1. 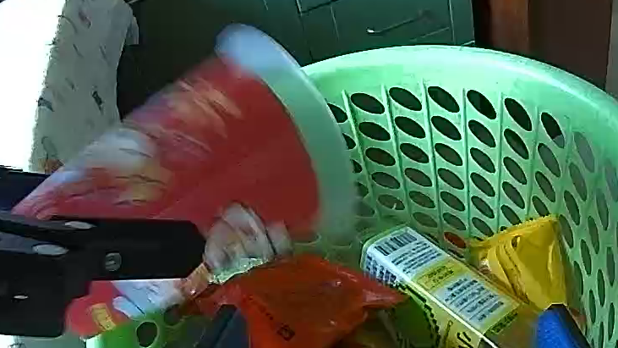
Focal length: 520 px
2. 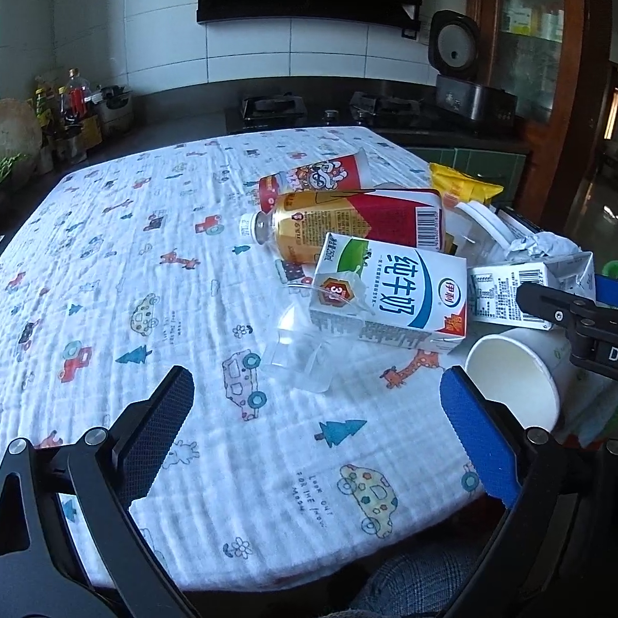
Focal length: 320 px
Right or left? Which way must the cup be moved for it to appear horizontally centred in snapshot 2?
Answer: Left
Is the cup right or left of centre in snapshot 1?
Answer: Left
